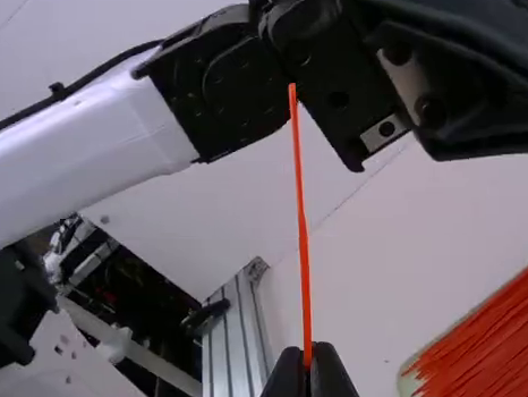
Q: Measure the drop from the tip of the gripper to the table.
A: Approx. 0.370 metres.
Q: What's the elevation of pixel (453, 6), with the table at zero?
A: Approx. 0.400 metres.
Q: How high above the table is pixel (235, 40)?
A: Approx. 0.414 metres.
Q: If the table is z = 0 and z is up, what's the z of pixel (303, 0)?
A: Approx. 0.416 metres.
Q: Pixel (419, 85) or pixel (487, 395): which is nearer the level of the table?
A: Pixel (487, 395).
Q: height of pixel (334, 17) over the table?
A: Approx. 0.407 metres.
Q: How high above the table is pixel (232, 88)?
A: Approx. 0.400 metres.
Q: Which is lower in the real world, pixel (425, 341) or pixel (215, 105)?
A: Pixel (425, 341).
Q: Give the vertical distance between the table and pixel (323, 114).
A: Approx. 0.384 metres.
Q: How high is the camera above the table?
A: Approx. 0.434 metres.
